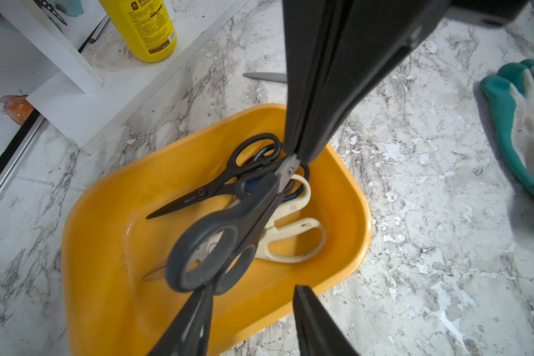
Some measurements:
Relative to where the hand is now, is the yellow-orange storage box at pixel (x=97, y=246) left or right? Left
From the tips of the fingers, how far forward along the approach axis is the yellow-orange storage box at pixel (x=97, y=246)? 8.0 centimetres
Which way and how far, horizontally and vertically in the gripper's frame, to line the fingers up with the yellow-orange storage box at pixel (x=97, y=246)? Left by 14.6 centimetres, down by 4.8 centimetres
